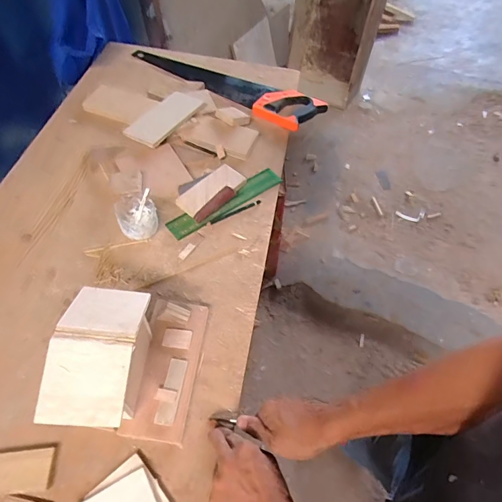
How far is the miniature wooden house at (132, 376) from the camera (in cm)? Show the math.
Edge pixels: (47, 349), (195, 379)
Real size ≈ 19.3 cm
Size in pixels = √((195 − 47)² + (379 − 349)²) = 151 px
Focal length ≈ 380 px
Depth = focal length × real size / size in pixels = 380 × 19.3 / 151 = 48.6 cm
